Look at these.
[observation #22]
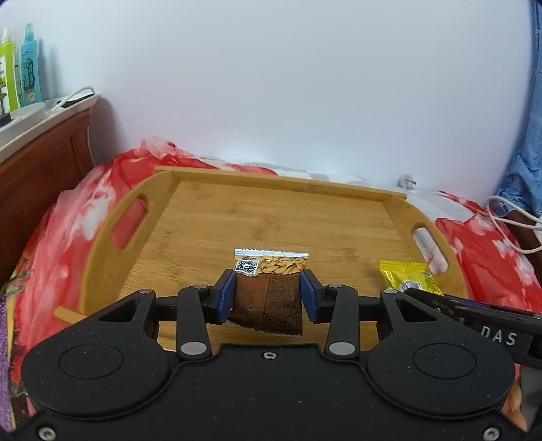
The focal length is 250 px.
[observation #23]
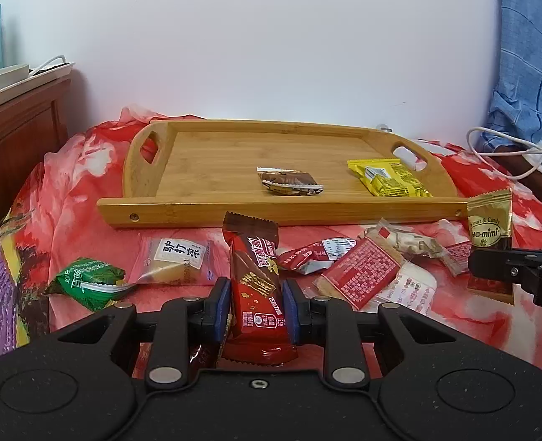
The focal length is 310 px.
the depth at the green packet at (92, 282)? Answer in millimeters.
172 mm

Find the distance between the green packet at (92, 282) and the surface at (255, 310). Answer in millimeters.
113 mm

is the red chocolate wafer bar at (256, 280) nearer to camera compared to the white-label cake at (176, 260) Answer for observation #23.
Yes

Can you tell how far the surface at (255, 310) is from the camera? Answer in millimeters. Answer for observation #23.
132 mm

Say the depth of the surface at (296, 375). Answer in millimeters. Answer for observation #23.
63 mm

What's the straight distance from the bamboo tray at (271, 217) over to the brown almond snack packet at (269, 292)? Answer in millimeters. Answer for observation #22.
167 mm

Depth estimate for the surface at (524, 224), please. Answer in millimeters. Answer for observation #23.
327 mm

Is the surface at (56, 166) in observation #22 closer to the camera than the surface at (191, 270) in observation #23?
No

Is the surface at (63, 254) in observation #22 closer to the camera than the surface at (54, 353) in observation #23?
No

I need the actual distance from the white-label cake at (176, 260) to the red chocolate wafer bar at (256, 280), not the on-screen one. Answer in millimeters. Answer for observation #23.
72 mm

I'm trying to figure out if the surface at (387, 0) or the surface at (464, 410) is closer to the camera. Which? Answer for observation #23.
The surface at (464, 410)

